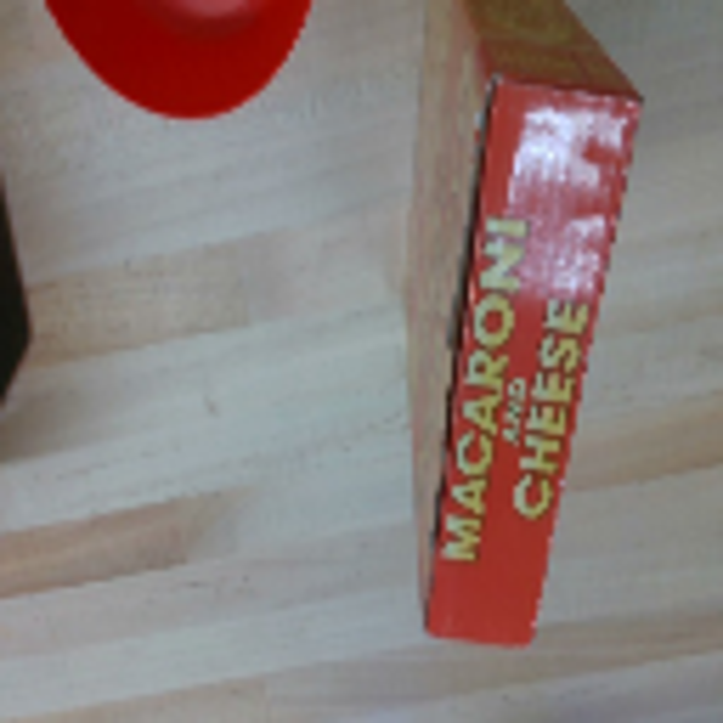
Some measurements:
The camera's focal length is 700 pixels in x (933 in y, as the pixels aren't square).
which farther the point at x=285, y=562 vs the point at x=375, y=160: the point at x=285, y=562
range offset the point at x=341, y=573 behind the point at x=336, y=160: 8.7 centimeters
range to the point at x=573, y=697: 47.2 centimeters
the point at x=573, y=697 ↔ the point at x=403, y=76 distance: 32.6 centimeters
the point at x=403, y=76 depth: 33.9 centimeters
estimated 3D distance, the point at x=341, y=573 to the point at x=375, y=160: 19.7 centimeters
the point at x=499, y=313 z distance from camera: 19.7 centimeters
